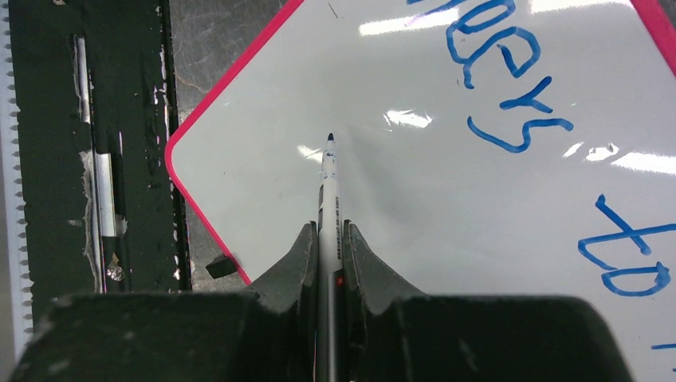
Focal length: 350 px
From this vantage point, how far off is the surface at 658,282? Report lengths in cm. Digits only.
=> 15.7
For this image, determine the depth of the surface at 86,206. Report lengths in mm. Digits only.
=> 281
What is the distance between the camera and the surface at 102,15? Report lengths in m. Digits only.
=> 0.286
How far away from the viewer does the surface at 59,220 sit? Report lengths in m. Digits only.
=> 0.278
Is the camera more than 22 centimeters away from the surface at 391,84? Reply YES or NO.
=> NO
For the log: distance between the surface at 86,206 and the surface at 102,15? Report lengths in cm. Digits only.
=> 16.0
